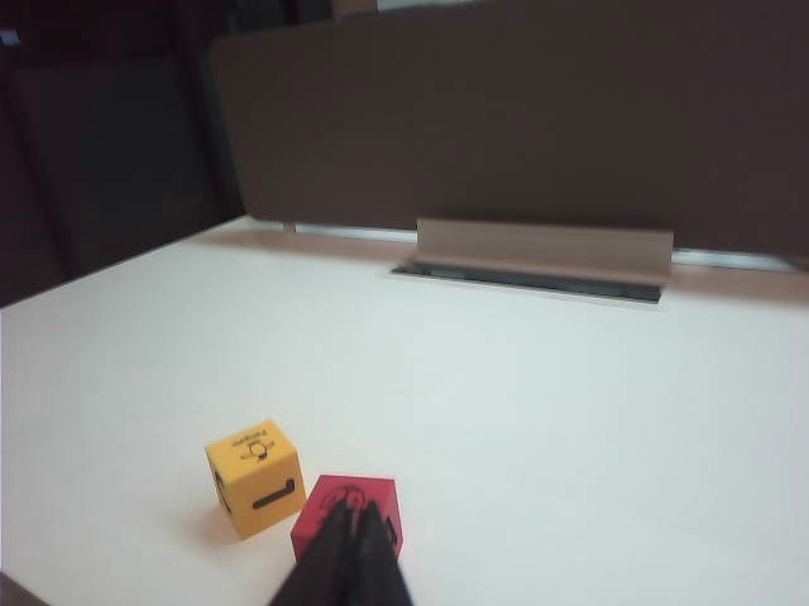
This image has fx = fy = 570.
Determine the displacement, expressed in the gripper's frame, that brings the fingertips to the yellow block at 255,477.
left: 3.9 inches, then down: 8.7 inches, then forward: 8.0 inches
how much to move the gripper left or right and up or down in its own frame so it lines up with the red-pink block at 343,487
left: 1.5 inches, then down: 8.0 inches
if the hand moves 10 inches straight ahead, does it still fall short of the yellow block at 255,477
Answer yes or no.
no
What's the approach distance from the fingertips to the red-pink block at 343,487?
7.1 inches
